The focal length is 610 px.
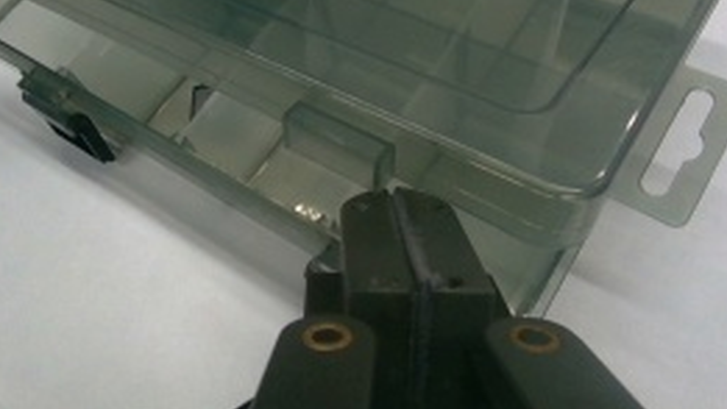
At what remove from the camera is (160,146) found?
16.1cm

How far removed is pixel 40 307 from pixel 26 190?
4.6cm

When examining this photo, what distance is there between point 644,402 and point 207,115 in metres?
0.155

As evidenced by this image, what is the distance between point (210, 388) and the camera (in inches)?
6.80

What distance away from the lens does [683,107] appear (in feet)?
0.511

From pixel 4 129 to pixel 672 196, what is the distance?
226mm

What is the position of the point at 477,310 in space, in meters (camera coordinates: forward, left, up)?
(0.078, -0.015, -0.014)

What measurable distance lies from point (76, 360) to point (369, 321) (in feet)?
0.461

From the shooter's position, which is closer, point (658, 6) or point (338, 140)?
point (338, 140)

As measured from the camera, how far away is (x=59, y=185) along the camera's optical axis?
21.0 cm

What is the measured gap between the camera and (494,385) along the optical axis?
7.0 centimetres

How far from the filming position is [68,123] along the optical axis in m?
0.186

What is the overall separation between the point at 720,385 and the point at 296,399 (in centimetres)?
13.8

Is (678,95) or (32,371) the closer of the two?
(678,95)

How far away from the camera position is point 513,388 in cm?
6.6

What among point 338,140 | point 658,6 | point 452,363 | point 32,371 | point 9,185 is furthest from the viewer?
point 9,185

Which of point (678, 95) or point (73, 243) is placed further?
point (73, 243)

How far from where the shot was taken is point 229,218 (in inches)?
7.67

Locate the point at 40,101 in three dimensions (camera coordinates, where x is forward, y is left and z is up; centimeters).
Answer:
(18.4, 10.1, 3.2)

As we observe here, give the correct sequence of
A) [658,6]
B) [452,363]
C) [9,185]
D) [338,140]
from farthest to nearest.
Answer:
[9,185] → [658,6] → [338,140] → [452,363]

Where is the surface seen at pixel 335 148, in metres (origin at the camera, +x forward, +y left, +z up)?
(0.135, 0.006, 0.012)

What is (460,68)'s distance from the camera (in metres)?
0.162

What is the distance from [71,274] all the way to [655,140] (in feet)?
0.578
